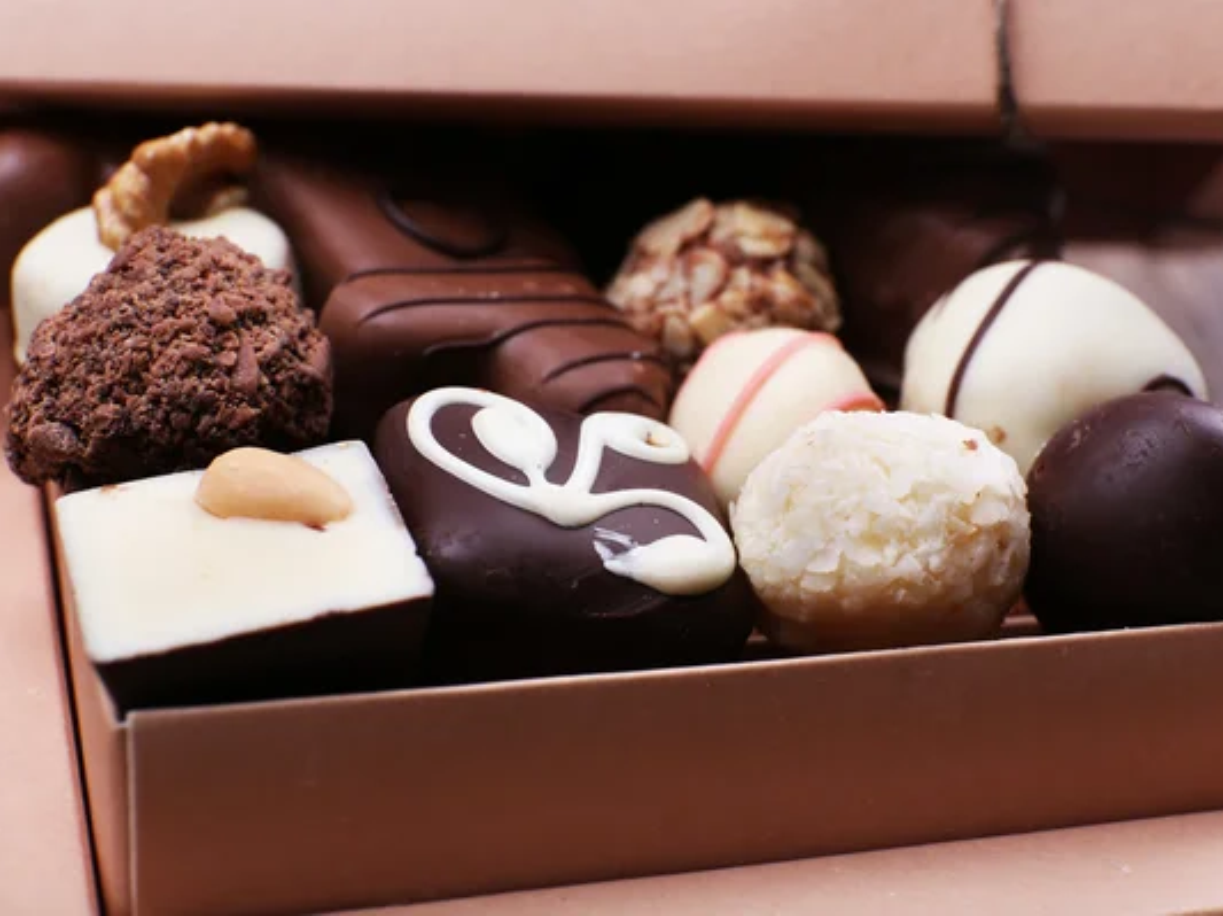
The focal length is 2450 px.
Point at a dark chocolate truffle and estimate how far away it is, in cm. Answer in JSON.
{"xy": [544, 559], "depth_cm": 20.5}
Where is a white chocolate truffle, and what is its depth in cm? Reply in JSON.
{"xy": [242, 584], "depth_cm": 19.4}
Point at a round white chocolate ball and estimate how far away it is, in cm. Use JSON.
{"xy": [1038, 352], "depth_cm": 24.4}
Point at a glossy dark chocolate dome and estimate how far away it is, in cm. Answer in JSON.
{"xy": [1166, 519], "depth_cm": 21.2}
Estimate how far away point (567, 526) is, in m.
0.21
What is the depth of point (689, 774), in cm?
20.2
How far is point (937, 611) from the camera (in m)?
0.21
